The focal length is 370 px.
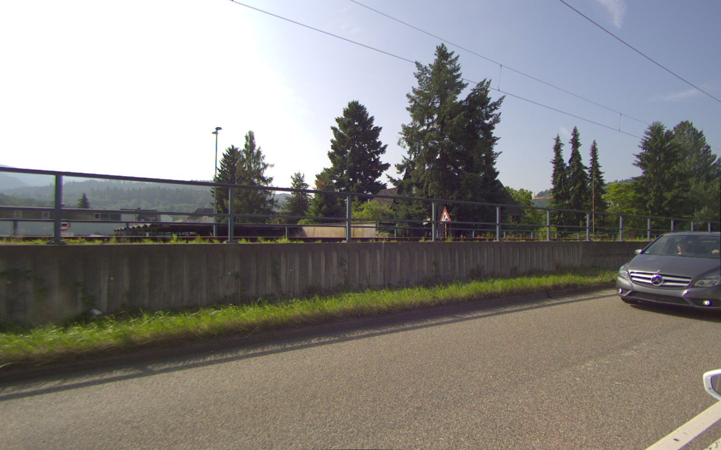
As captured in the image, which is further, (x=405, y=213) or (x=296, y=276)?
(x=405, y=213)

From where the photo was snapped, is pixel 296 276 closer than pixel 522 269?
Yes

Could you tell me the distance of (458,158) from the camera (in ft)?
113

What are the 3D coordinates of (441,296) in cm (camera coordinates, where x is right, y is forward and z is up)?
(145, 685, -123)

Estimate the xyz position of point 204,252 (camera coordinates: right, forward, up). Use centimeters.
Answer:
(-262, 610, -40)

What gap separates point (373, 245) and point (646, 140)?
65.8 metres

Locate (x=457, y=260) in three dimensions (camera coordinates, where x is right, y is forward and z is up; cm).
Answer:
(233, 917, -79)

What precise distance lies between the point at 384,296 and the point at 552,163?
5171cm

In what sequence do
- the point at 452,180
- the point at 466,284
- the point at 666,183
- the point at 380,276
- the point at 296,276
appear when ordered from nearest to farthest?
the point at 296,276, the point at 466,284, the point at 380,276, the point at 452,180, the point at 666,183

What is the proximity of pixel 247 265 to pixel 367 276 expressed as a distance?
8.29 ft

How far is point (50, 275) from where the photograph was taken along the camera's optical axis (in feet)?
16.7

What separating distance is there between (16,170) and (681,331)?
9892 millimetres

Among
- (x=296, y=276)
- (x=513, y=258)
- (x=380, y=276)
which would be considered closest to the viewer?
(x=296, y=276)

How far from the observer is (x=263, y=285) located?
660 centimetres

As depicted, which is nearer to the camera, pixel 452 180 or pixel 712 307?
pixel 712 307

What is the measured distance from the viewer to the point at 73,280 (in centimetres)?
515

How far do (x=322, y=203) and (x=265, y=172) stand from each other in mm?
30287

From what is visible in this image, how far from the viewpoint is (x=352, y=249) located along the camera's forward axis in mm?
7573

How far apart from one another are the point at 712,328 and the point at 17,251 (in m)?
10.4

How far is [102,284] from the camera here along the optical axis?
17.5ft

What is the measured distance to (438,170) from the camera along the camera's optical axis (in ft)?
105

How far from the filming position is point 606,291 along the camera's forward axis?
9.47m

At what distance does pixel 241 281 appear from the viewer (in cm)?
642
